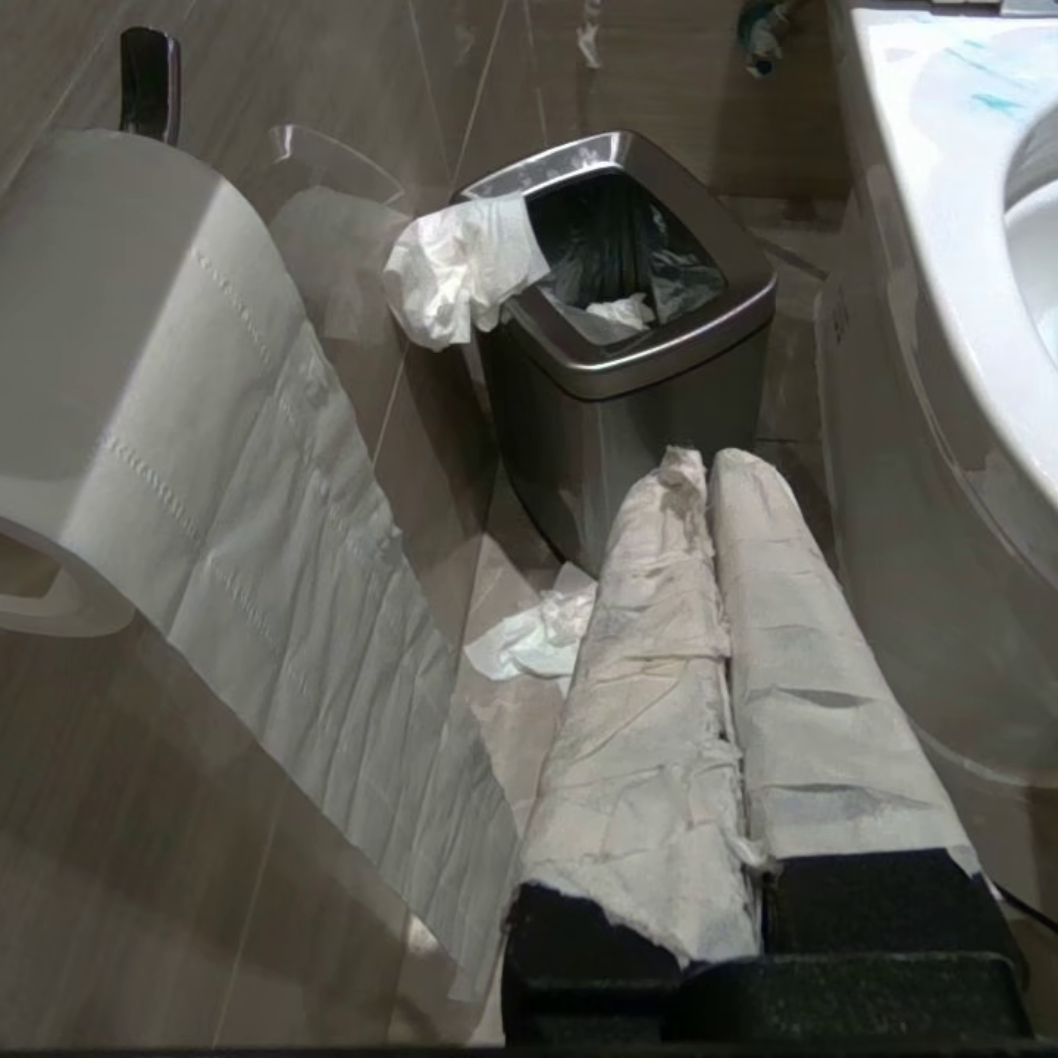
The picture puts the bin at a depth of 0.64 m.
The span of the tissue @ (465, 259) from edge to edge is 0.11 m.
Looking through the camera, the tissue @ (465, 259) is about 0.66 m away.
